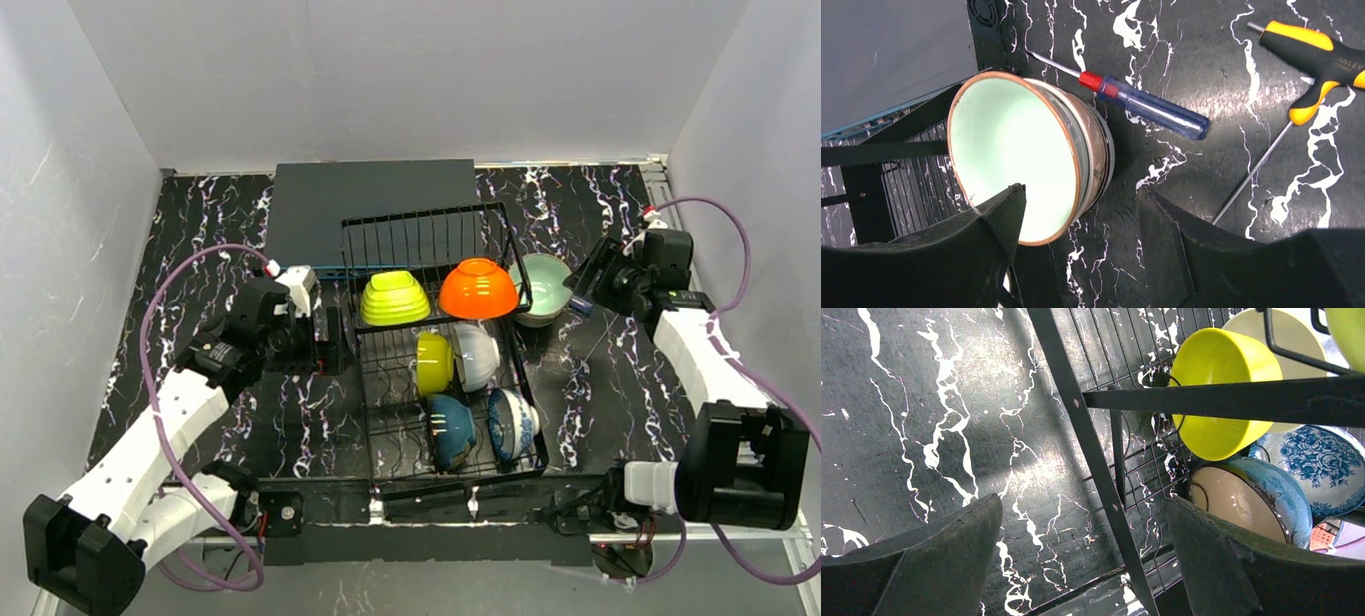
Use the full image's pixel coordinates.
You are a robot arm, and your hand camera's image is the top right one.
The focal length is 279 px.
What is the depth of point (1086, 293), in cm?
29.6
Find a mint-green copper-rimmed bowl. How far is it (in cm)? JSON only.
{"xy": [1006, 141], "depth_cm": 21.2}
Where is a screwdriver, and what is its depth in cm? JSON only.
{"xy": [1148, 108], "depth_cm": 22.6}
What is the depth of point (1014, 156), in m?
0.212
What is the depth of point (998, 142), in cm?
21.4
